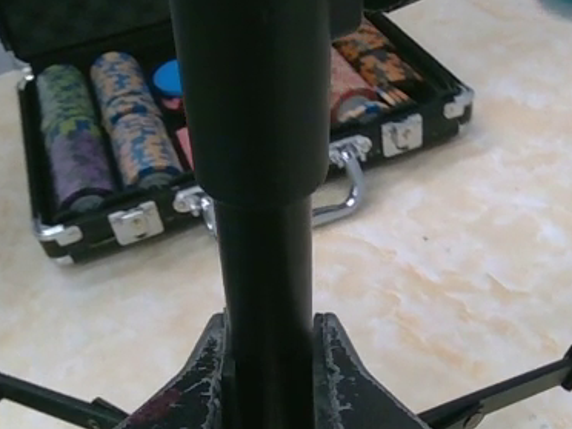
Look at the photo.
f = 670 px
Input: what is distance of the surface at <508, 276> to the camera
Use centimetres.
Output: 37.6 centimetres
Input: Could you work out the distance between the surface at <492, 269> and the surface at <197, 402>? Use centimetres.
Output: 31.5 centimetres
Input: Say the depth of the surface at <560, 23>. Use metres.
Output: 0.580 metres
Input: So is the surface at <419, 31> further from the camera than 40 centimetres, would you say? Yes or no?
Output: yes
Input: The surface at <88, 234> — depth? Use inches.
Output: 15.9 inches
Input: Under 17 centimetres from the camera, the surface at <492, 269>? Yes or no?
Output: no
